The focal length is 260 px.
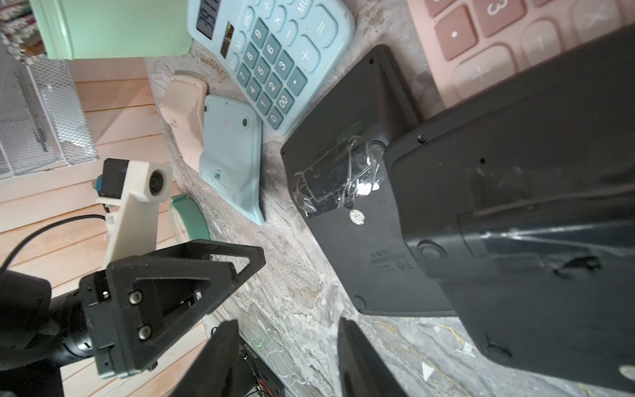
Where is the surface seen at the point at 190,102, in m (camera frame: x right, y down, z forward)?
(-0.178, -0.124, 0.333)

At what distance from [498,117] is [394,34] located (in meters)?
0.091

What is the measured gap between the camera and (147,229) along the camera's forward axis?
17.9 cm

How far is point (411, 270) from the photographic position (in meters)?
0.188

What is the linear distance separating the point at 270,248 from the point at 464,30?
29.6 centimetres

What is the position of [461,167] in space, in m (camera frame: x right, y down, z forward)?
(0.060, -0.013, 0.116)

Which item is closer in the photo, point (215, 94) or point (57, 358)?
point (57, 358)

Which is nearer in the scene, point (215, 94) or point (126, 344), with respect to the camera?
point (126, 344)

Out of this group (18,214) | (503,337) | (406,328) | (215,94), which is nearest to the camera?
(503,337)

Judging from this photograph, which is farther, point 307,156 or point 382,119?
point 307,156

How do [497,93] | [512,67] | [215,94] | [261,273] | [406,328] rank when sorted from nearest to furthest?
[497,93], [512,67], [406,328], [215,94], [261,273]

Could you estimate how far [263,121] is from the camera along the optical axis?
0.906 ft

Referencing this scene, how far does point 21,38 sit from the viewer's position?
0.220 meters

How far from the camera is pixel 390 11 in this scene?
158mm

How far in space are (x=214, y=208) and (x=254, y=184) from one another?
19.5 cm

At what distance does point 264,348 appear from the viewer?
485mm

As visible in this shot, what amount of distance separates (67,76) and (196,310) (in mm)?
486

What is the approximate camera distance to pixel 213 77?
319 mm

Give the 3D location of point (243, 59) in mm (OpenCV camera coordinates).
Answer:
(-70, -121, 229)

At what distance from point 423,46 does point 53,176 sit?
66.7 cm

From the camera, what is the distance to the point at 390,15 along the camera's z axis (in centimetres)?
15.9

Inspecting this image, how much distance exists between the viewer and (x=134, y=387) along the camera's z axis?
66.2cm

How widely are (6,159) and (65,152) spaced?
8.5cm
